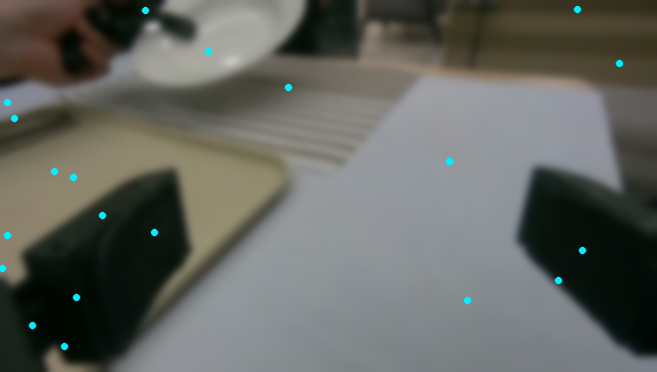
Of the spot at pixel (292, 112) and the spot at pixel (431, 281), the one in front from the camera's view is the spot at pixel (431, 281).
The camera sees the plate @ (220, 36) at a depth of 42.1 centimetres.
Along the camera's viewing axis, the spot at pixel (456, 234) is 20.8 centimetres out.
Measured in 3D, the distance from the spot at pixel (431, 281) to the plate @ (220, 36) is 38.8 centimetres.
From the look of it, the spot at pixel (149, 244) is 7.3 centimetres from the camera.
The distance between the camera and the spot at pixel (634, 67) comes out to 120.6 centimetres.
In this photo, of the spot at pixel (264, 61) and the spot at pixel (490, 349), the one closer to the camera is the spot at pixel (490, 349).
